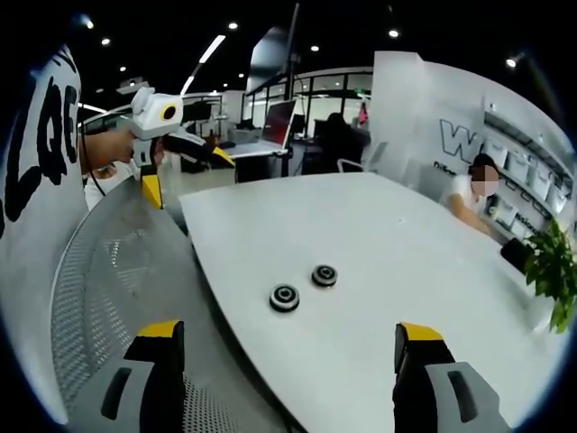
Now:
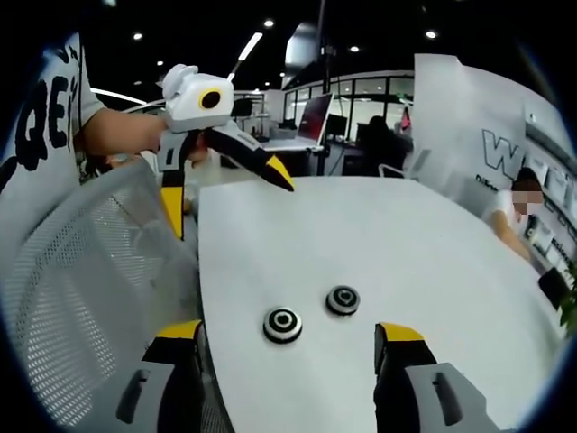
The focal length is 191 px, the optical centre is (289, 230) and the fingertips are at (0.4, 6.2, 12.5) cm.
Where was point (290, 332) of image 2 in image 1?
[291, 303]
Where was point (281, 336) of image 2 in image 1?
[285, 305]
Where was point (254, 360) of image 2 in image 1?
[268, 327]
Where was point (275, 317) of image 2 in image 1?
[278, 292]
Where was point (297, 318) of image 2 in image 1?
[295, 292]
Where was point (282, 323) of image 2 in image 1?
[284, 296]
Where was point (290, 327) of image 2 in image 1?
[291, 299]
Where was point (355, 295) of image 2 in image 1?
[333, 271]
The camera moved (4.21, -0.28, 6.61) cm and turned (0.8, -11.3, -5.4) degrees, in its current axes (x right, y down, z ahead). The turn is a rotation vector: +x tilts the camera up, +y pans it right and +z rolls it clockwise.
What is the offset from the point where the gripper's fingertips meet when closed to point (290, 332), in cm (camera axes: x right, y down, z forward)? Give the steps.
In image 1: (291, 303)
Lens distortion: small
With the camera's turn undone = (291, 303) rotated by (-0.8, 11.3, 5.4) degrees = (322, 309)
Shift in x = 322 - 290 = 32 px
Pixels from centre = 322 - 289 = 33 px
Depth = (focal length · move right - pixels from centre · move ahead) / shift = (191 · 4.21 - 33 · 6.61) / 32 = (804.11 - 218.13) / 32 = 585.98 / 32 = 18.3 cm
Right of the camera ≈ 0.1 cm
Down from the camera ≈ 10.9 cm
From the fingertips = (right, down, depth) - fingertips = (0.1, 10.9, 18.3) - (0.4, 6.2, 12.5) = (-0.3, 4.7, 5.8) cm
Would the fingertips close on that exact spot? no
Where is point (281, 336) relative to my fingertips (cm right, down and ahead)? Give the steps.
In image 1: (285, 305)
Lens distortion: large, but it has little effect on this depth
With the camera's turn undone = (285, 305) rotated by (-0.8, 11.3, 5.4) degrees = (316, 310)
Shift in x = 316 - 281 = 35 px
Pixels from centre = 316 - 289 = 27 px
Depth = (focal length · move right - pixels from centre · move ahead) / shift = (191 · 4.21 - 27 · 6.61) / 35 = (804.11 - 178.47) / 35 = 625.64 / 35 = 17.9 cm
Right of the camera ≈ -0.9 cm
Down from the camera ≈ 11.1 cm
From the fingertips = (right, down, depth) - fingertips = (-0.9, 11.1, 17.9) - (0.4, 6.2, 12.5) = (-1.3, 4.9, 5.4) cm
Would the fingertips close on that exact spot? no
